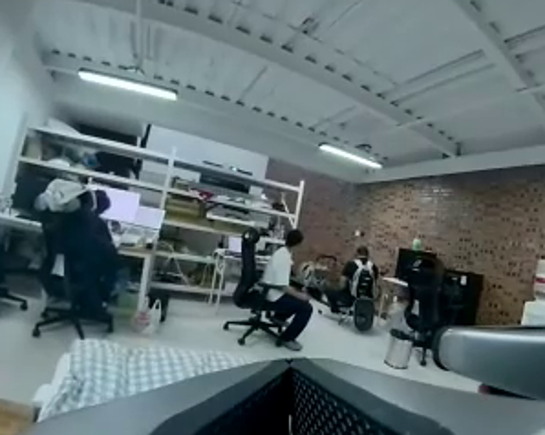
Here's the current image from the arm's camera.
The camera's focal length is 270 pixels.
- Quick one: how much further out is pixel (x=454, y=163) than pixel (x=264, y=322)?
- 0.7 meters.
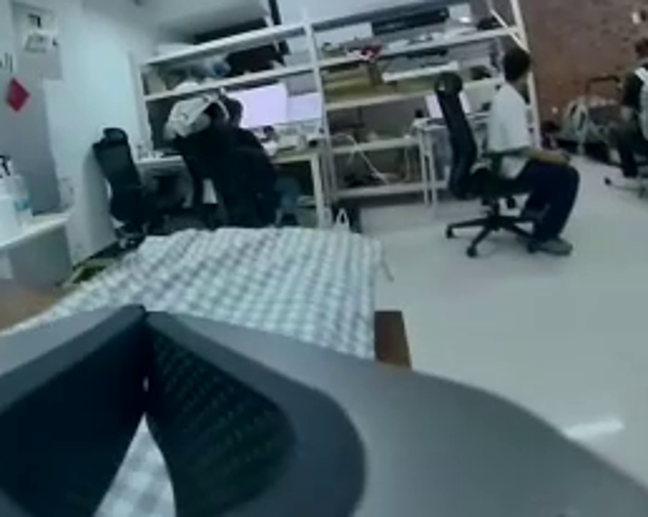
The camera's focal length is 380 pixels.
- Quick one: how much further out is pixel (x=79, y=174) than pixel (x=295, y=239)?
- 1.7 meters.
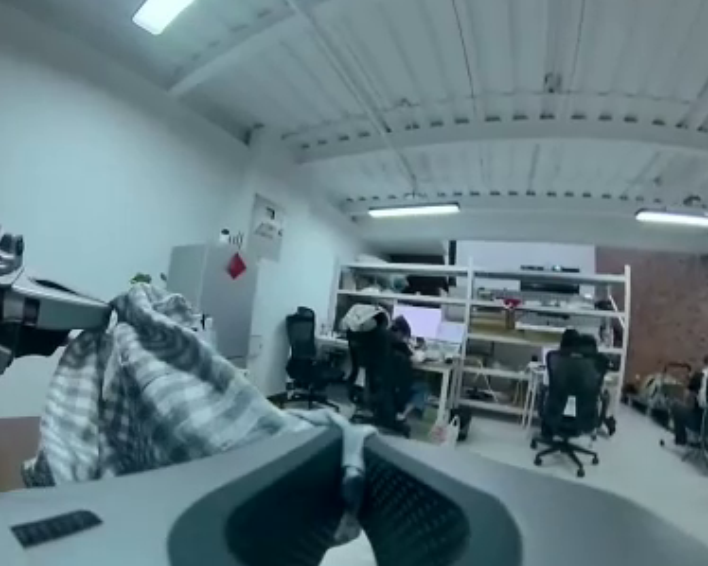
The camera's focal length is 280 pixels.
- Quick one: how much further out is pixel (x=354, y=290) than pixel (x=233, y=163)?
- 1.6 meters.
